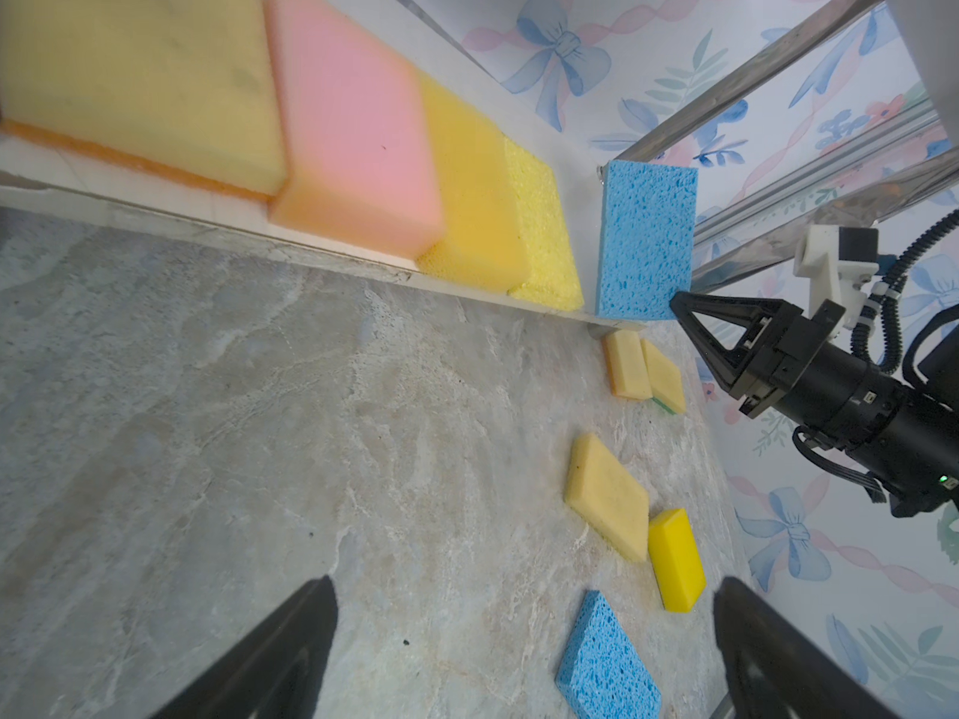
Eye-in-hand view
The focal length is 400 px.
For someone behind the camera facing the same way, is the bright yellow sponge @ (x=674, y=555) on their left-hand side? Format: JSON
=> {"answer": "no"}
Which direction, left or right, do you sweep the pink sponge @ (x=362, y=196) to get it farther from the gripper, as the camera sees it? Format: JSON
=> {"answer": "left"}
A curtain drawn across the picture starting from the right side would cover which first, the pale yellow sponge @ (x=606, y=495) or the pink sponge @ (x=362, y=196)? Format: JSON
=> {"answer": "the pale yellow sponge"}
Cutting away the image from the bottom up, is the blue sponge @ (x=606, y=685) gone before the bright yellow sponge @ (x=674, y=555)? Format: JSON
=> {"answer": "yes"}
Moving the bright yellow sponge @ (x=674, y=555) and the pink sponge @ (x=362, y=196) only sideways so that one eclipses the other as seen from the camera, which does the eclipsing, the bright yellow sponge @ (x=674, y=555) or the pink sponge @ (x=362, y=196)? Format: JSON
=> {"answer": "the pink sponge"}
